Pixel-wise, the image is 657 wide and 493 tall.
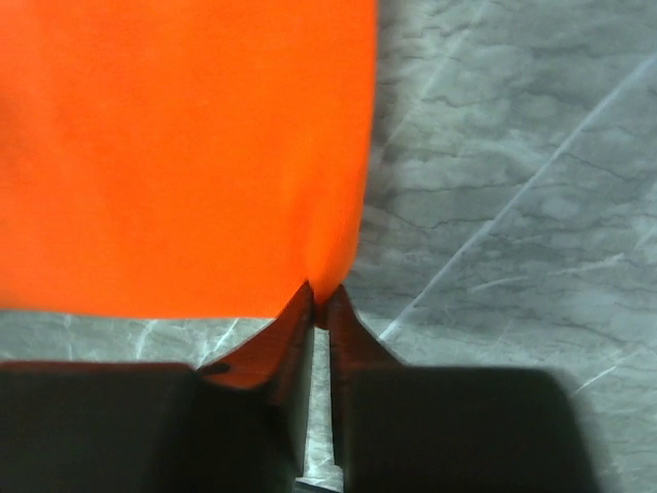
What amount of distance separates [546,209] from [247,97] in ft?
0.30

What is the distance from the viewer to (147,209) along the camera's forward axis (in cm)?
14.0

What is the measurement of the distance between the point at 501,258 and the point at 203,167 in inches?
3.94

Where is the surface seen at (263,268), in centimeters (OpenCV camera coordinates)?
(-2.7, 0.9, 14.7)

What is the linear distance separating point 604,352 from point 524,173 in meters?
0.08

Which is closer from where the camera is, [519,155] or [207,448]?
[207,448]

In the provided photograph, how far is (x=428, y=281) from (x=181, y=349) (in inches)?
4.74

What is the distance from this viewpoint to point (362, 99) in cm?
10.9

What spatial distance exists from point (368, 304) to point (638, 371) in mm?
101

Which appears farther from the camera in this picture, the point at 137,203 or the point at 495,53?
the point at 137,203

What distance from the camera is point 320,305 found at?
12.6 cm

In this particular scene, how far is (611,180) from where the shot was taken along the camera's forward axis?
0.363ft

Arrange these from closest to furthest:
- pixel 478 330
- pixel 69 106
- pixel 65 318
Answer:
pixel 69 106 < pixel 478 330 < pixel 65 318

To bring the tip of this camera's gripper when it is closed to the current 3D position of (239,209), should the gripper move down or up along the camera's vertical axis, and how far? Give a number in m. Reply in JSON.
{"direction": "up", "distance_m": 0.030}

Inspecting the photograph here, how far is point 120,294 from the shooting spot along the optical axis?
16.7 centimetres

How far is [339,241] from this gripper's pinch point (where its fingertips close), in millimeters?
25

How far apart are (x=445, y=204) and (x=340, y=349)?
0.06 meters

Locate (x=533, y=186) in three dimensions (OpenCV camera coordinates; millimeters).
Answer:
(57, -17, 116)

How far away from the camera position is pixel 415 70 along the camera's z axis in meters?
0.10

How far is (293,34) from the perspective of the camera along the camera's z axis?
10.2cm

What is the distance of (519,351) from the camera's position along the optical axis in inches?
5.94

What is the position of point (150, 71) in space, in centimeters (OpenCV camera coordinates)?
(-5.3, -4.9, 11.3)

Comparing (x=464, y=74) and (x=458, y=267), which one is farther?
(x=458, y=267)

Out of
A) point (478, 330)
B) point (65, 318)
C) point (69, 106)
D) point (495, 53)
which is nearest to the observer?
point (495, 53)

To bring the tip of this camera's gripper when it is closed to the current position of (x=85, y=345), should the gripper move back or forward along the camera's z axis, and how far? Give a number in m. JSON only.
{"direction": "forward", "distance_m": 0.052}

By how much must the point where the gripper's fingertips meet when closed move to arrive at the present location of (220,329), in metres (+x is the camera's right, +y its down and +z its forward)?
(-0.045, 0.018, 0.026)

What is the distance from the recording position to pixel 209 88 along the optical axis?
113mm
